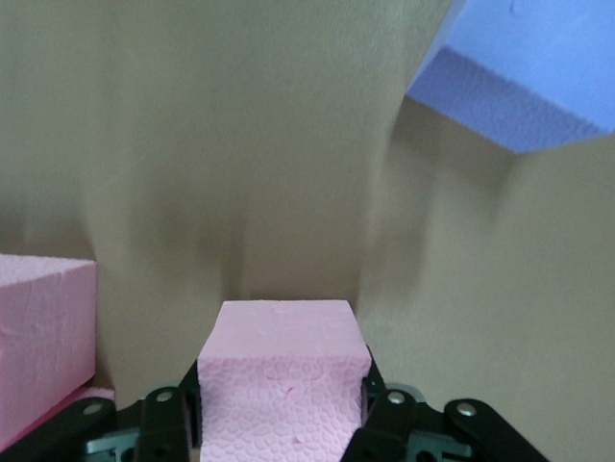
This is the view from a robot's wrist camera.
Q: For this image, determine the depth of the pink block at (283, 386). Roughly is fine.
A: 12 centimetres
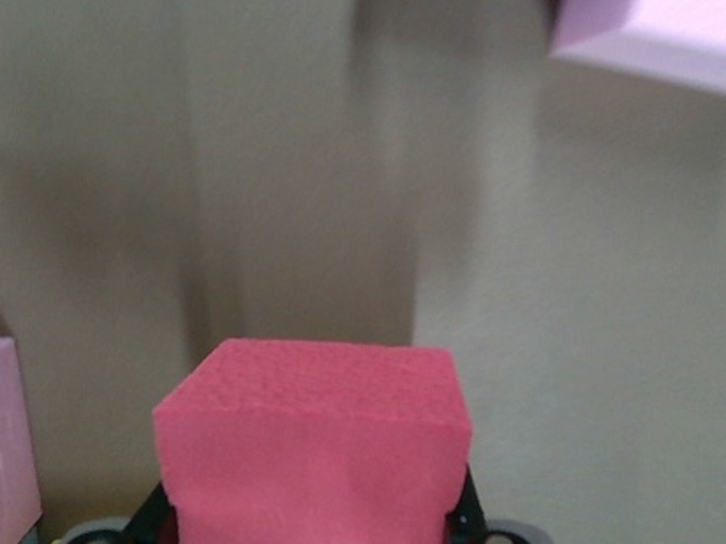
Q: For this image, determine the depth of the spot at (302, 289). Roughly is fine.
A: 21 centimetres
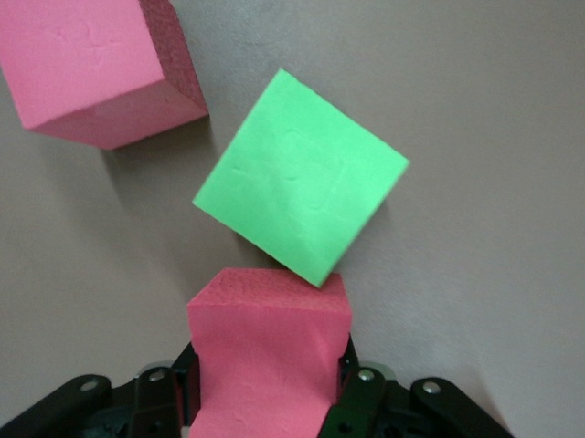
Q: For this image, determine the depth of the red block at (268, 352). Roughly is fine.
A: 13 centimetres
